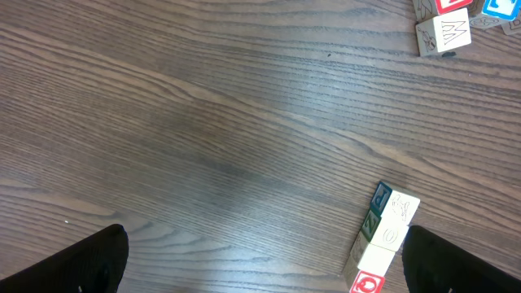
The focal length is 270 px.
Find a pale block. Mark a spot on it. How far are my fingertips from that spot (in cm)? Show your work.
Where the fingertips would meet: at (258, 240), depth ~ 9.5 cm
Pale block: at (444, 32), depth ~ 22.7 cm
Ahead = object depth - fingertip depth = 22.7 - 9.5 = 13.2 cm
Right of the fingertips ~ 16.0 cm
Down from the fingertips ~ -13.3 cm
Total distance = sqrt(ahead**2 + right**2 + down**2) = sqrt(13.2**2 + 16.0**2 + (-13.3)**2) = 24.6 cm
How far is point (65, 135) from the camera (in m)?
0.279
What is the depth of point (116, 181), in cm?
28.9
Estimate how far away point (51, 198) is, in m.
0.294
